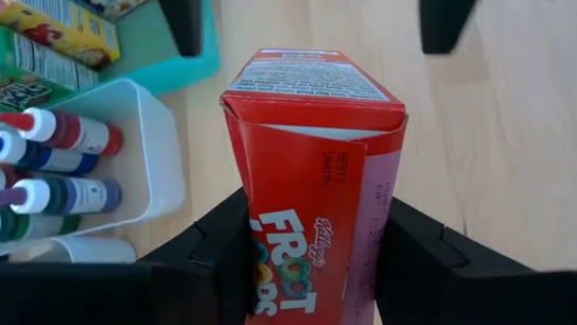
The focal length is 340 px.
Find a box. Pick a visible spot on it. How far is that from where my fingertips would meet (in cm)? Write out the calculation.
Where the fingertips would meet: at (306, 197), depth ~ 11.0 cm
Box: at (311, 171), depth ~ 7.2 cm
Ahead = object depth - fingertip depth = 7.2 - 11.0 = -3.8 cm
Right of the fingertips ~ -0.2 cm
Down from the fingertips ~ -1.2 cm
Total distance = sqrt(ahead**2 + right**2 + down**2) = sqrt((-3.8)**2 + (-0.2)**2 + (-1.2)**2) = 4.0 cm
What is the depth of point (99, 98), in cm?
32.4
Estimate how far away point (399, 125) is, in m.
0.07
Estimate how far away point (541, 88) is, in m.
0.27
